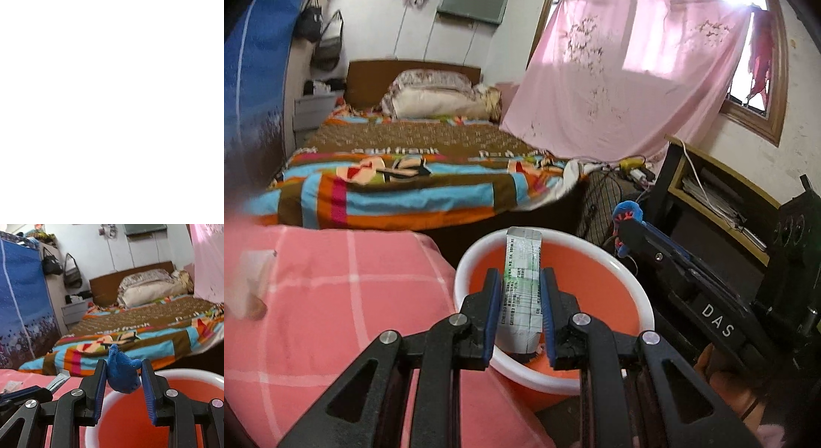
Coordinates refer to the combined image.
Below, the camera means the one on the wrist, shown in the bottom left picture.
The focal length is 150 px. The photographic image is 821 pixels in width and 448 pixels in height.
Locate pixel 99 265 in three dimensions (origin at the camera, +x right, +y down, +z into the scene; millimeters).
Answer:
(-226, -1190, 2413)

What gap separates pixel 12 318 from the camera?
44.69 inches

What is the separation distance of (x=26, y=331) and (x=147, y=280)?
5.115ft

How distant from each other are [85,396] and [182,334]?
58.9cm

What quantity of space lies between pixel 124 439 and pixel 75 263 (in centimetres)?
268.1

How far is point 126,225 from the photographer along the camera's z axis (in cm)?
205.3

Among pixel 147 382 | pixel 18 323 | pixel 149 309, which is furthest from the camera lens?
pixel 149 309

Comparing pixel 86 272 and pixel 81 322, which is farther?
pixel 86 272

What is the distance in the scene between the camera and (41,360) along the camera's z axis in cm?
67.8

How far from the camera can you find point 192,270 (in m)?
1.648

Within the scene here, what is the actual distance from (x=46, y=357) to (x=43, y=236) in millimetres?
2313

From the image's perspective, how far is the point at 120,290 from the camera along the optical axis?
2019 millimetres

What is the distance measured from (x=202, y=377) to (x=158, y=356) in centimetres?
30.2

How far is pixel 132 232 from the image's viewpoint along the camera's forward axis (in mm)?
2082

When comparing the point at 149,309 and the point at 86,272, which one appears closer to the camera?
the point at 149,309

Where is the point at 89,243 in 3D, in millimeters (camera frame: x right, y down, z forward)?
(-420, -1587, 2304)

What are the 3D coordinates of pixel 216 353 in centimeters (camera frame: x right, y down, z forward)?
(42.6, 8.1, 52.3)

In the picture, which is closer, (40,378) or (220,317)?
(40,378)

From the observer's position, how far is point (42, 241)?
1.998 meters

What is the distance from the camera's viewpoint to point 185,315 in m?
0.963

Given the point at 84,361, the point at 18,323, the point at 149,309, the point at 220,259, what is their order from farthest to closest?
the point at 149,309 > the point at 18,323 > the point at 220,259 > the point at 84,361

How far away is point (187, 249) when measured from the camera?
5.104 feet

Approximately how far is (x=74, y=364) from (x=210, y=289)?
1.355 meters
